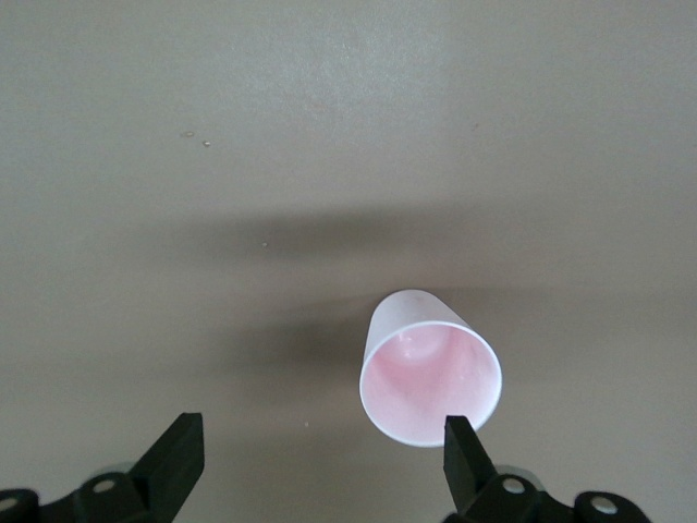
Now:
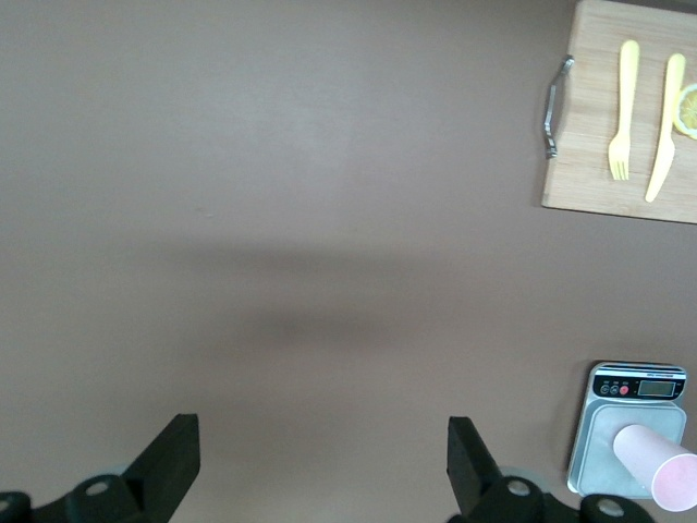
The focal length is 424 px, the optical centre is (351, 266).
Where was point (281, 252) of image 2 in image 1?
[345, 187]
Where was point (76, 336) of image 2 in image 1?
[31, 380]
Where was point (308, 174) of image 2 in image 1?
[376, 25]
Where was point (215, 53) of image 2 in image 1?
out of view
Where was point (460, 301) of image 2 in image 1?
[681, 230]
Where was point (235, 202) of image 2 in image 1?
[248, 104]
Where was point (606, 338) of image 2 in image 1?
out of view
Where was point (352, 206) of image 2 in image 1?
[467, 77]
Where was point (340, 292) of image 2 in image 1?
[460, 245]
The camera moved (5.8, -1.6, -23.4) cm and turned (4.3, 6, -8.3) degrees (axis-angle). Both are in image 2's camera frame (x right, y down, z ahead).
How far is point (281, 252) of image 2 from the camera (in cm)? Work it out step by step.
Same point in image 1: (345, 187)
Lens distortion: small
With the camera's turn undone = (345, 187) rotated by (-4.3, -6, 8.3) degrees = (310, 216)
Parallax in y = 216 - 252 = -36 px
Pixels from centre = 216 - 266 = -50 px
Depth = (focal length * move down - pixels from centre * move ahead) / parallax = (424 * (-1.6) - (-50) * (-23.4)) / (-36) = (-678.4 - 1170) / (-36) = -1848.4 / (-36) = 51.3 cm
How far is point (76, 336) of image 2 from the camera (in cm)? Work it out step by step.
Same point in image 1: (31, 380)
Lens distortion: small
With the camera's turn undone = (31, 380) rotated by (-4.3, -6, 8.3) degrees = (-70, 371)
Parallax in x = -70 - 76 = -146 px
Pixels from centre = -70 - 351 = -421 px
Depth = (focal length * move right - pixels from centre * move ahead) / parallax = (424 * 5.8 - (-421) * (-23.4)) / (-146) = (2459.2 - 9851.4) / (-146) = -7392.2 / (-146) = 50.6 cm
